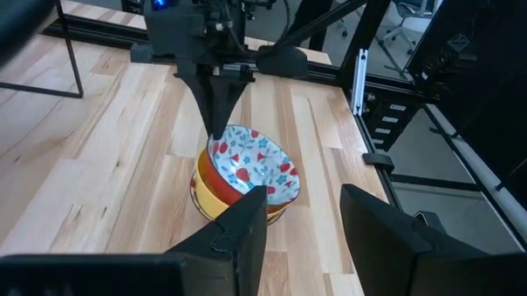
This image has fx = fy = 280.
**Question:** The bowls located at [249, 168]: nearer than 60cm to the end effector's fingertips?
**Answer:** Yes

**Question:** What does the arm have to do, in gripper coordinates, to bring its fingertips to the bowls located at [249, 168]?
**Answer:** Left 5.3cm, then down 9.4cm, then forward 24.4cm

